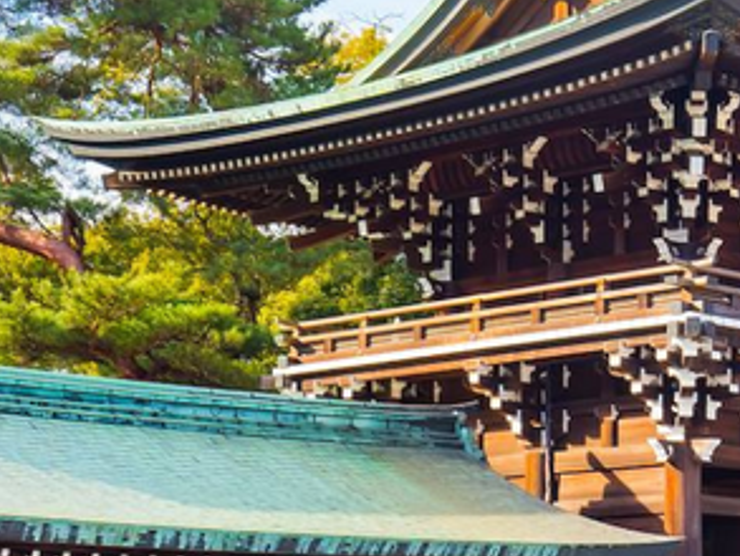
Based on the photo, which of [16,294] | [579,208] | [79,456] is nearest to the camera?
[79,456]

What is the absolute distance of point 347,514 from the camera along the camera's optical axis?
69.3 ft

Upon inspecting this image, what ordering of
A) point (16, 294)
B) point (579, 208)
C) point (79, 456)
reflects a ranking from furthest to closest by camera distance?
point (16, 294) → point (579, 208) → point (79, 456)

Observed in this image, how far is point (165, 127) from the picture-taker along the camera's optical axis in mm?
26256

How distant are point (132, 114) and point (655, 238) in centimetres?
1950

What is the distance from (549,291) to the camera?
974 inches

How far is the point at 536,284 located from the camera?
2611 cm

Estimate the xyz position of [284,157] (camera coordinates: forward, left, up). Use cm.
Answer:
(2601, 99, 140)

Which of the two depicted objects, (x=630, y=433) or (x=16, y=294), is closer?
(x=630, y=433)

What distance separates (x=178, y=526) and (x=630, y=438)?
22.0ft

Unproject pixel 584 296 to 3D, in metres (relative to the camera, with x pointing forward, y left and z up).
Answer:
(23.04, -2.24, -0.20)

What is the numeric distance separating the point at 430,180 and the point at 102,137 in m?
4.02

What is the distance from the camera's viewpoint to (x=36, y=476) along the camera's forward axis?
66.0 feet

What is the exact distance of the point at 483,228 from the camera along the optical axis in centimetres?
2672

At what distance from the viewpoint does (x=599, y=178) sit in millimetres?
24113

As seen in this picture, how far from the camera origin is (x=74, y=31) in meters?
42.8

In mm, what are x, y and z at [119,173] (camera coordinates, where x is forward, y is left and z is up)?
(27589, 3046, 1288)

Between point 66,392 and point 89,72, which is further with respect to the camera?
point 89,72

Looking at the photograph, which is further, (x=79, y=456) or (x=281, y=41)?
(x=281, y=41)

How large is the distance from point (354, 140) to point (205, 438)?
13.7ft

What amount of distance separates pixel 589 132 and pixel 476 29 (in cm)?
363

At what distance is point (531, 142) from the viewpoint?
24393 millimetres

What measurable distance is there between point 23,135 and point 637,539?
22.9 m
